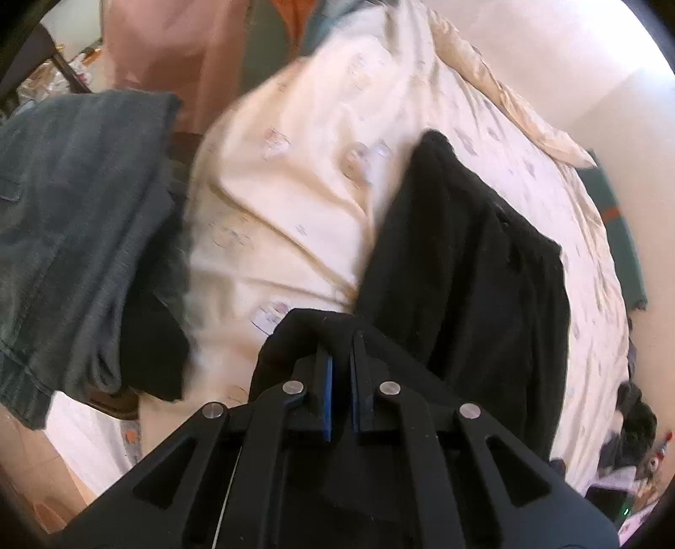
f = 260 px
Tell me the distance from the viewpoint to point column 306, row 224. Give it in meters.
0.232 meters.
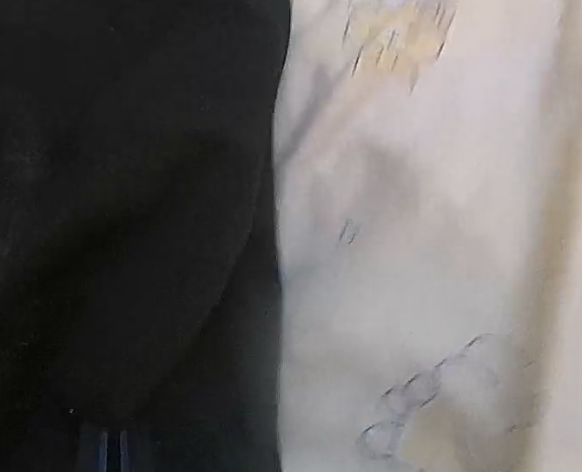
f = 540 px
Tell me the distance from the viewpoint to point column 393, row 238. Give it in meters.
0.174 meters.
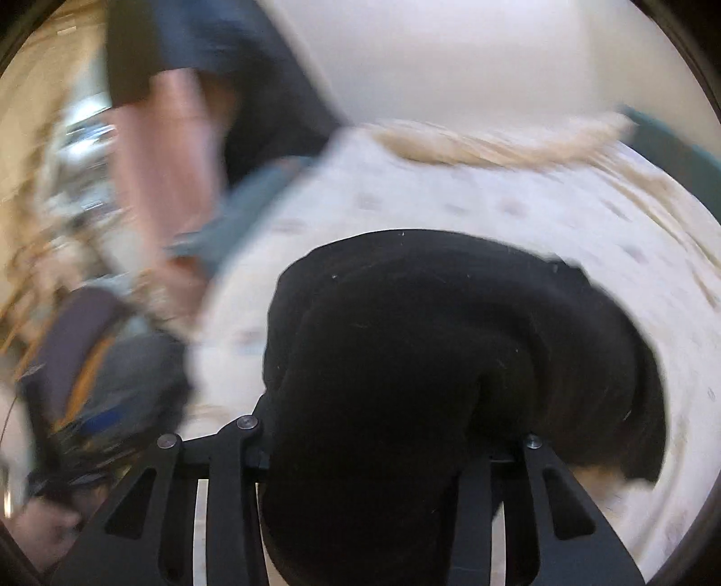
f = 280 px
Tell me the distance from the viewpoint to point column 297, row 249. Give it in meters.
0.606 meters.
